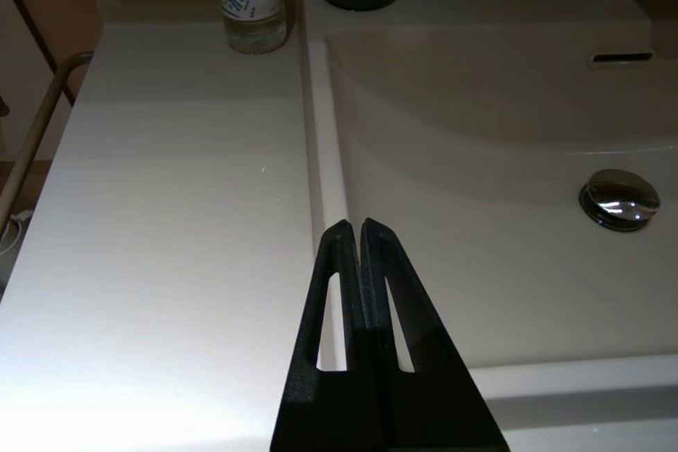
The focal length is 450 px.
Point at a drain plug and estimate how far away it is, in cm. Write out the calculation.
Position in the image: (619, 199)
Endpoints: (589, 178), (647, 221)
Size in the image = √((647 - 589)² + (221 - 178)²) = 72 px
True size ≈ 6.9 cm
Distance from the camera = focal length × true size / size in the image = 450 × 6.9 / 72 = 43.1 cm
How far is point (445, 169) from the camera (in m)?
0.502
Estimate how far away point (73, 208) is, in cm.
41.2
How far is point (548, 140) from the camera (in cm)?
52.1
